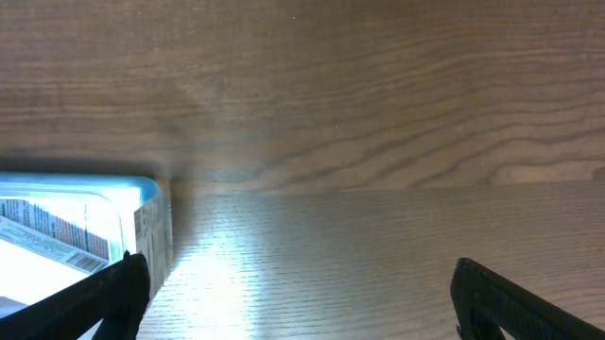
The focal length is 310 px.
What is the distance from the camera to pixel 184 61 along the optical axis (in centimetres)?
26.5

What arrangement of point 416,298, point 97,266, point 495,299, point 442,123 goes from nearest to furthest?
point 495,299 → point 97,266 → point 442,123 → point 416,298

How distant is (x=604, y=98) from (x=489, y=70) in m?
0.115

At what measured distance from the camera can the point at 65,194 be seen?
24.6cm

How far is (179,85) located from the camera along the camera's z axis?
26.8cm

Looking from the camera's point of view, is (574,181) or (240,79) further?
(574,181)

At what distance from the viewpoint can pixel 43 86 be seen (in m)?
0.264

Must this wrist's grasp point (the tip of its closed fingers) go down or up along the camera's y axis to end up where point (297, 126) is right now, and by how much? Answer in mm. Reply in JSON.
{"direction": "up", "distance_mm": 73}

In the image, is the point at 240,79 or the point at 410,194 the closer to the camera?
the point at 240,79

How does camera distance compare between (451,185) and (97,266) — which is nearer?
(97,266)

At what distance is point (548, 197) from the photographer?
29.8 centimetres

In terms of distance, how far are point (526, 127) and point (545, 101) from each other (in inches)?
1.13

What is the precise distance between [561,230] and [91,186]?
0.441 meters

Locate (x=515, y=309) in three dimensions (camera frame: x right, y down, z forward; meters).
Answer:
(0.049, 0.032, 0.069)

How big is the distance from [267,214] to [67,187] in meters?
0.168

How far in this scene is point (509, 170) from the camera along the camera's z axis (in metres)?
0.292

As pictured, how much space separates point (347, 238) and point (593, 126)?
0.838 ft

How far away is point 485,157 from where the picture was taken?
0.289 m

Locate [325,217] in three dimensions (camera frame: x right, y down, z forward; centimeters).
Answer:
(2.5, 4.7, 29.4)

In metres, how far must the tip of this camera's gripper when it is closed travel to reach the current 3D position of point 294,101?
0.203

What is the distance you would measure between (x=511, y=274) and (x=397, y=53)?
25.1cm

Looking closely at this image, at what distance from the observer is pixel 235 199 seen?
0.287 m

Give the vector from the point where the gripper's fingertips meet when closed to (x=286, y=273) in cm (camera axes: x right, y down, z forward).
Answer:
(-1.2, 6.8, 20.7)

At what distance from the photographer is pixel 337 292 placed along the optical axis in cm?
30.8

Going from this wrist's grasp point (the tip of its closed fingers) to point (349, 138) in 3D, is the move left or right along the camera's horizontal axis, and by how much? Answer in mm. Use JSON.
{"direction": "right", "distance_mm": 46}

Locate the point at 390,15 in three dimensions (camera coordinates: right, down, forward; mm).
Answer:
(79, -133, 265)

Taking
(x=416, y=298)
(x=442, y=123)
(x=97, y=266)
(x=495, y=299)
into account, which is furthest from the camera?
(x=416, y=298)
